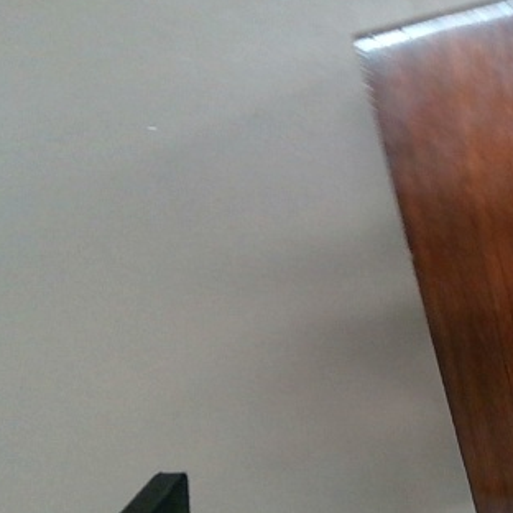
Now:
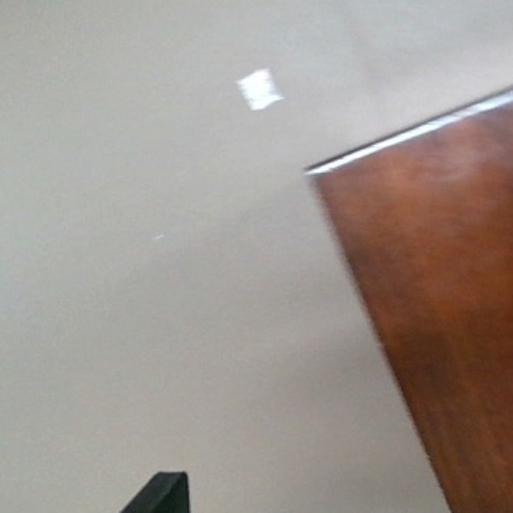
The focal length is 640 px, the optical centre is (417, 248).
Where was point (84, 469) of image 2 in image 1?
[37, 378]
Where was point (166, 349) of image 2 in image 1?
[145, 255]
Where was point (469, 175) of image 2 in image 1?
out of view
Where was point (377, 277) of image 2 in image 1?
[418, 175]
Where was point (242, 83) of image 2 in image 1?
out of view
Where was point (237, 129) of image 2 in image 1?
[254, 16]
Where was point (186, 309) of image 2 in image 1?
[172, 214]
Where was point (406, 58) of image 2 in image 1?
out of view
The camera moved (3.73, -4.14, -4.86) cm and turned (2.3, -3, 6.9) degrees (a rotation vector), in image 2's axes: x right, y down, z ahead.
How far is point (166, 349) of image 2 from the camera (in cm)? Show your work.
Match in image 1: (145, 255)
Lens distortion: small
With the camera's turn undone = (145, 255) rotated by (-2.3, 3, -6.9) degrees = (187, 310)
Disparity in y = 310 - 349 = -39 px
Pixels from centre = 310 - 248 = 62 px
Depth = (focal length * move down - pixels from centre * move ahead) / disparity = (640 * (-4.14) - 62 * (-4.86)) / (-39) = (-2649.6 - (-301.32)) / (-39) = -2348.28 / (-39) = 60.2 cm
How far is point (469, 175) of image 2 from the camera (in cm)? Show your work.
Match in image 1: out of view, so can't triangulate
Depth by eye: about 35.9 cm
